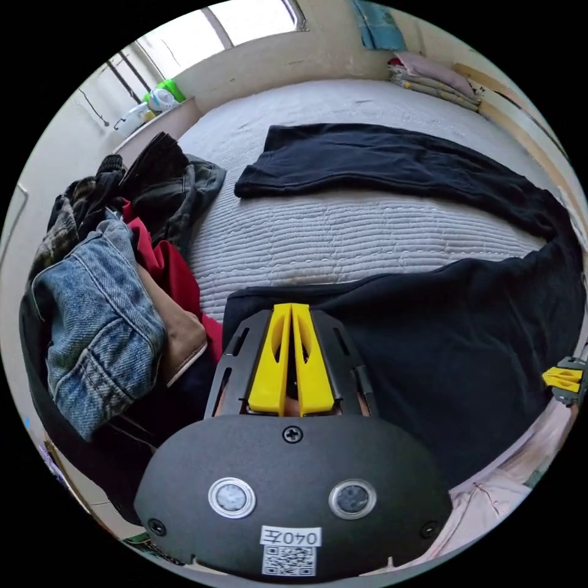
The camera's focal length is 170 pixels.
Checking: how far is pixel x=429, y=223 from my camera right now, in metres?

0.178 metres

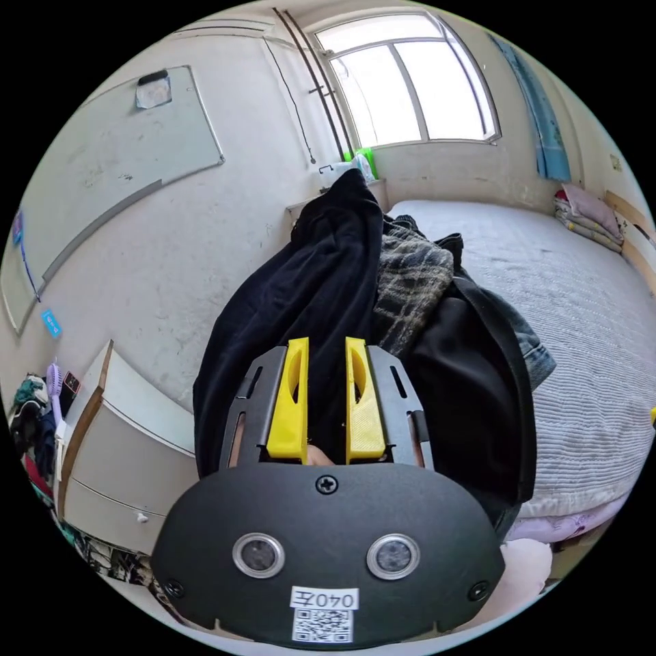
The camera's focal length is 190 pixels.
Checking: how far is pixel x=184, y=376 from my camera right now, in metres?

0.742 metres

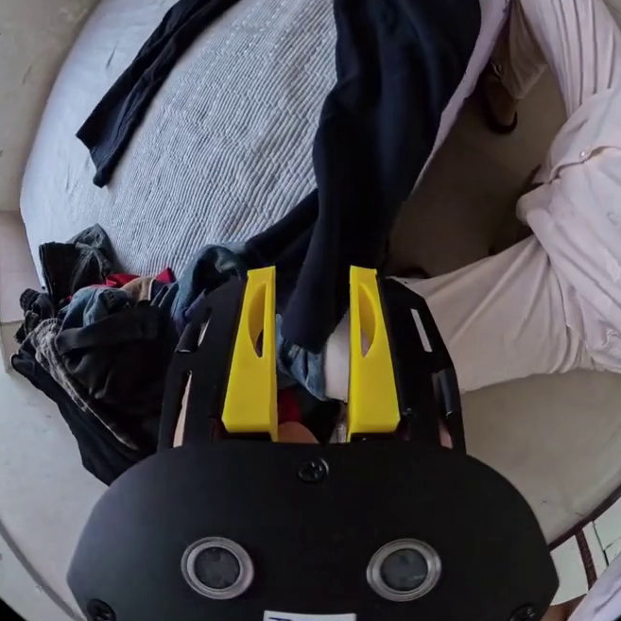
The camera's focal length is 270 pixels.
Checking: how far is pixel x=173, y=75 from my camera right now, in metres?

0.396 metres

